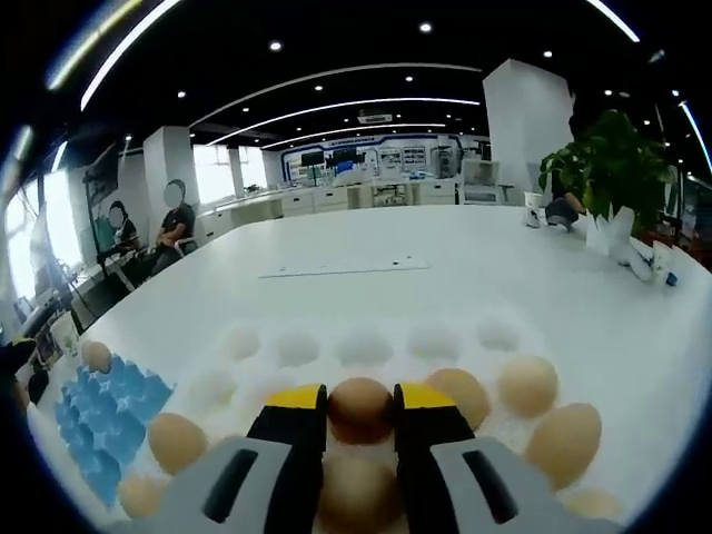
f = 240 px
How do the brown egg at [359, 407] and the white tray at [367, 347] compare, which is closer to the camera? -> brown egg
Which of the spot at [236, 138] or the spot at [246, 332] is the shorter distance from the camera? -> spot at [246, 332]
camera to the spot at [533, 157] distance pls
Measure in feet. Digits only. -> 7.1
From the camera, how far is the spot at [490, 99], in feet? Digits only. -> 8.4
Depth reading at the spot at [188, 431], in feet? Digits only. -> 0.3
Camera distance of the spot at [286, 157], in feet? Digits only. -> 20.3
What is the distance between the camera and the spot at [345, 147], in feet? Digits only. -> 19.4
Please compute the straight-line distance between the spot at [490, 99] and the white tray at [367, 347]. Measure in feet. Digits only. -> 14.2
